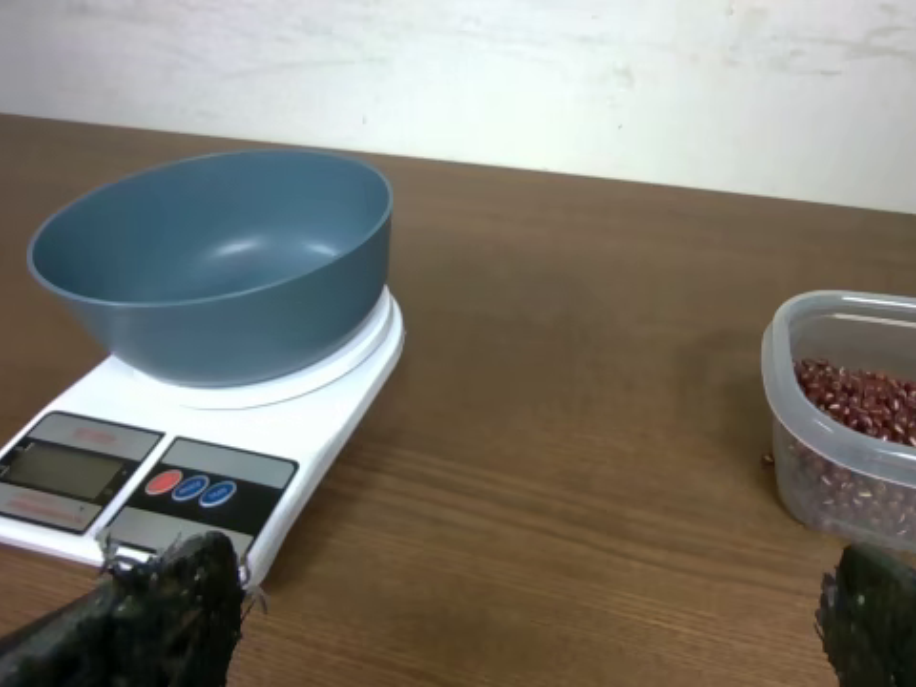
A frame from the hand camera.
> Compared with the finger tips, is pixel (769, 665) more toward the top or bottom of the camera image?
Bottom
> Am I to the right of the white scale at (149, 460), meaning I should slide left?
Yes
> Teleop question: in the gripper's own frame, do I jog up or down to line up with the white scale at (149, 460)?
Down
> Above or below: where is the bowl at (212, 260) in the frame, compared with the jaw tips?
Above
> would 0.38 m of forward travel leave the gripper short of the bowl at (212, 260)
No
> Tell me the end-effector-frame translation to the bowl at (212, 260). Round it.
Left 0.20 m, down 0.04 m, forward 0.29 m
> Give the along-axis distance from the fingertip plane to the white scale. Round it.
0.17 m
